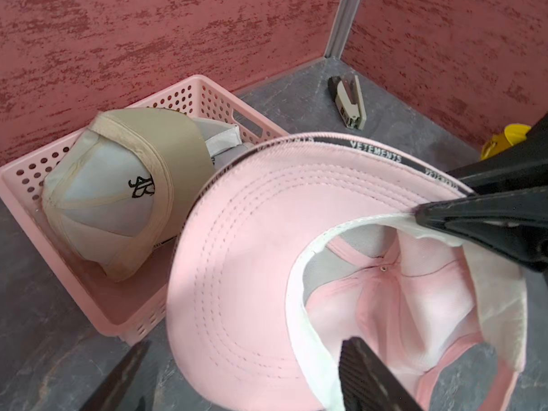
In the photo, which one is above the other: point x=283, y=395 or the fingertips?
The fingertips.
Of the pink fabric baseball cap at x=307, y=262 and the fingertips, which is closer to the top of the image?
The pink fabric baseball cap at x=307, y=262.
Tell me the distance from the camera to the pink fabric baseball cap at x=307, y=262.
Approximately 7.6 inches.
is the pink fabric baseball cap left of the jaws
No.
